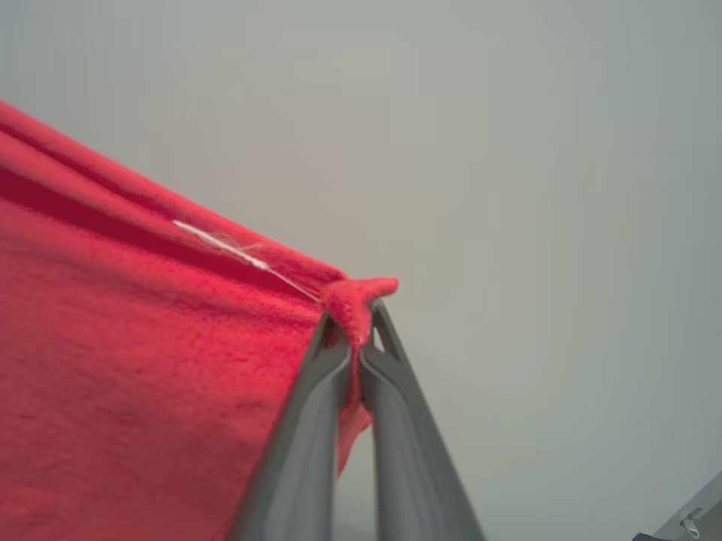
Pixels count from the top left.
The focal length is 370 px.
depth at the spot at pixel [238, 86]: 33.3 cm
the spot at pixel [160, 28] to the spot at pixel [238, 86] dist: 8.8 cm
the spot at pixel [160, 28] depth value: 32.1 cm
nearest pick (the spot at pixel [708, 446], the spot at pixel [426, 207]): the spot at pixel [426, 207]
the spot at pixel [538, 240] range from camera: 29.8 cm
